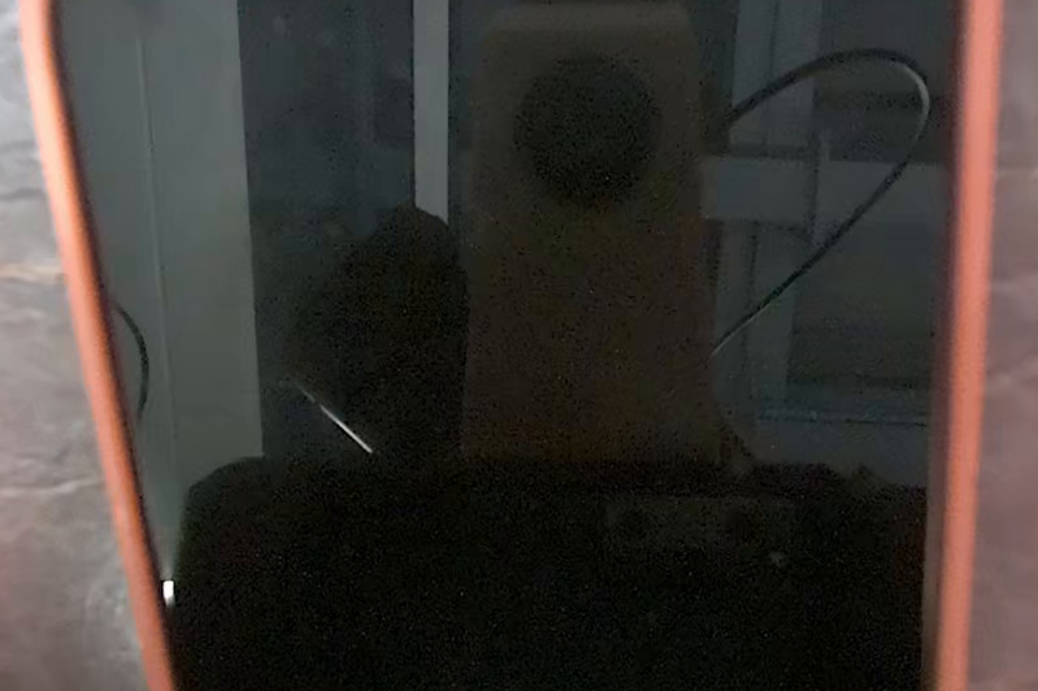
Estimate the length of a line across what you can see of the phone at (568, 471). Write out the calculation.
Physical size ≈ 7.6 cm
Opposite edges: (107, 477), (975, 467)
Size in pixels = √((975 - 107)² + (477 - 467)²) = 868 px
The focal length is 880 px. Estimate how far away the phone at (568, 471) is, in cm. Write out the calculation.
Depth = focal length · physical size / size in pixels = 880 · 7.6 / 868 = 7.7 cm
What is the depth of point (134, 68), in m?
0.071
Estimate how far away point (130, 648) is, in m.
0.093
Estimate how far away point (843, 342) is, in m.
0.071
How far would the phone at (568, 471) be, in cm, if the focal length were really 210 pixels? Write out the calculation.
Depth = focal length · physical size / size in pixels = 210 · 7.6 / 868 = 1.8 cm
